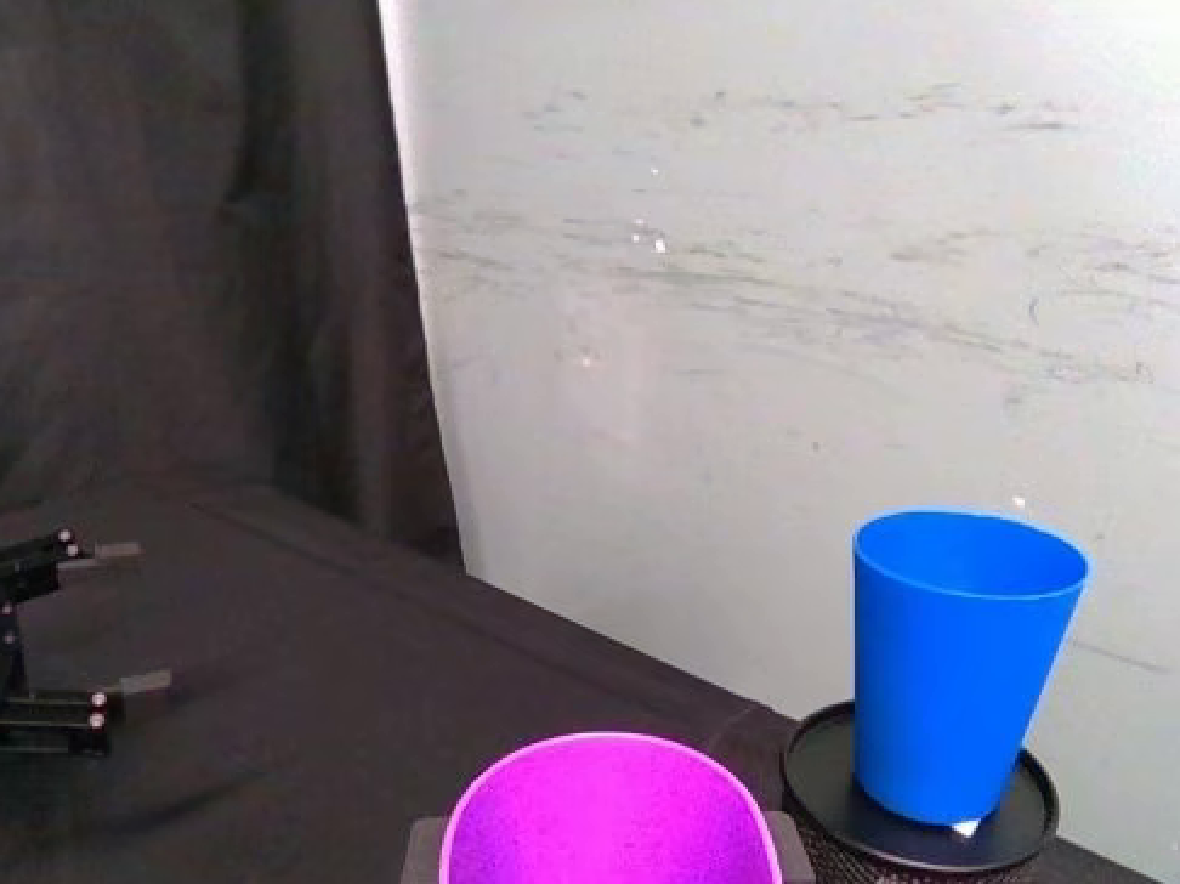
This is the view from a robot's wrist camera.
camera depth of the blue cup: 24.7 cm
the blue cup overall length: 9.6 cm
